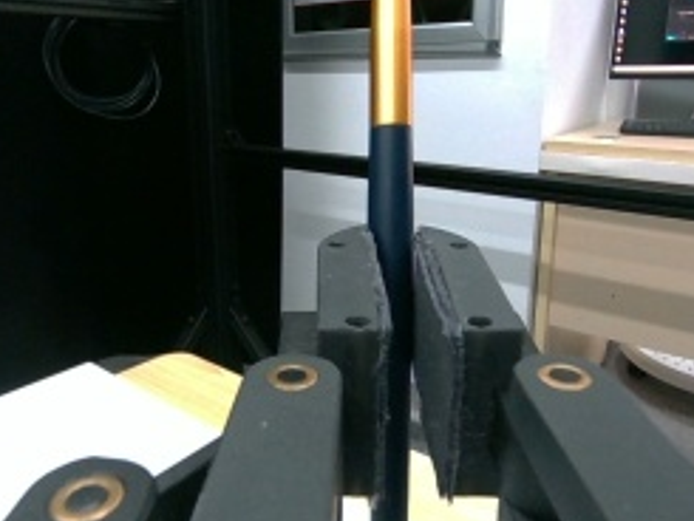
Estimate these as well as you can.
### Where along the depth axis is point <426, 168>, counting from the camera? [m] Just the number.
1.12

### How far into the scene is point <610, 366>, counting from the camera? [m] Just the number.
1.82

### From where this photo was taken, how far away is point <293, 26>? [m] Just the number.
1.61

